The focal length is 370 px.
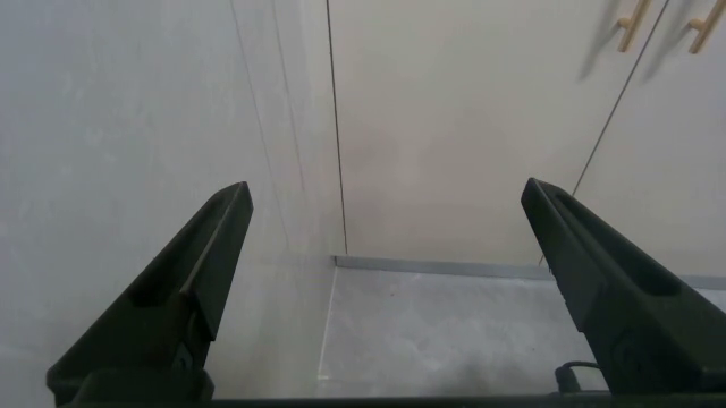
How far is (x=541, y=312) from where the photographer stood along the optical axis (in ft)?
2.488

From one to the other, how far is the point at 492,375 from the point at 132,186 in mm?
700

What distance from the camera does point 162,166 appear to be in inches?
7.48

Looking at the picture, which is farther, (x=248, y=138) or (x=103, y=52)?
(x=248, y=138)

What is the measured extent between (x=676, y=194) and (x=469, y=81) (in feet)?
1.310

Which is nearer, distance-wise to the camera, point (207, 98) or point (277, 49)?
point (207, 98)

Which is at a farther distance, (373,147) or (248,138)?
(373,147)

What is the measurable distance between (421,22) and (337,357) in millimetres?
575

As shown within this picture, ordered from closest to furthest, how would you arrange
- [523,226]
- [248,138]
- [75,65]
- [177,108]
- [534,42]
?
[75,65] → [177,108] → [248,138] → [534,42] → [523,226]

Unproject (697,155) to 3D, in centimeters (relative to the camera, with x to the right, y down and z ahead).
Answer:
(48.7, -7.7, 53.2)

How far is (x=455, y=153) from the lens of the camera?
21.72 inches

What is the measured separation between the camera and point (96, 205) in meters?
0.149

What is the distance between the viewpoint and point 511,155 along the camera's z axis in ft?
1.807

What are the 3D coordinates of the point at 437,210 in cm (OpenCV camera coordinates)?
(12.8, 0.2, 63.1)

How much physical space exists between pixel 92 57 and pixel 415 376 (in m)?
0.684

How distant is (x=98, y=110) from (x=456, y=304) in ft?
2.439

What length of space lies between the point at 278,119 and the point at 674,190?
61.3 cm

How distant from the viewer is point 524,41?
1.453 ft

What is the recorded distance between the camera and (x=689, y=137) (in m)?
0.515

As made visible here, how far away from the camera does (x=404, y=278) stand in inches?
32.36

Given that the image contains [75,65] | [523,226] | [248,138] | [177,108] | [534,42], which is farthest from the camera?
[523,226]

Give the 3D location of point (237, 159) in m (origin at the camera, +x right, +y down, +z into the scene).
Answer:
(-0.094, -0.037, 0.279)

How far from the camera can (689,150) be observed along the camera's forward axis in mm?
528
